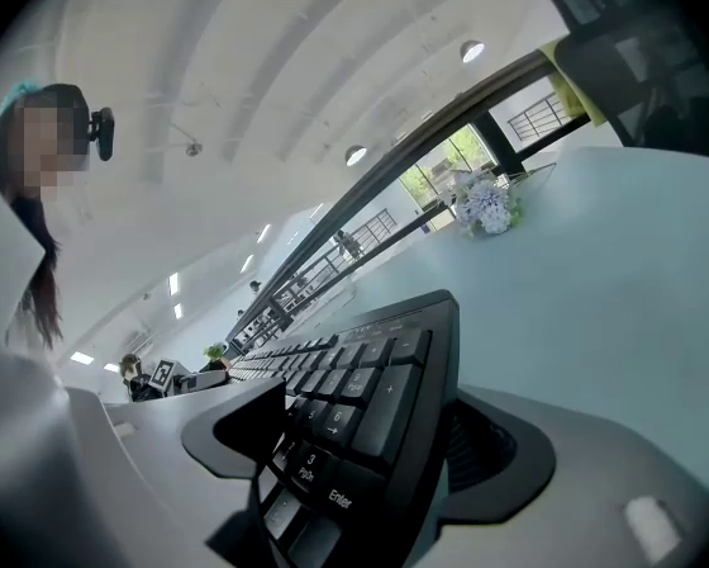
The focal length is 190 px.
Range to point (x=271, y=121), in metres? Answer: About 2.819 metres.
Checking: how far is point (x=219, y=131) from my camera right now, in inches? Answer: Estimated at 88.8 inches.
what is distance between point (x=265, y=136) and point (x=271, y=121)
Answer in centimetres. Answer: Roughly 34.8 centimetres in a straight line.
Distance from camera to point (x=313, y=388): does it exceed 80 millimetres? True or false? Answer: true
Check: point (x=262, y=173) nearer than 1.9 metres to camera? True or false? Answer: false
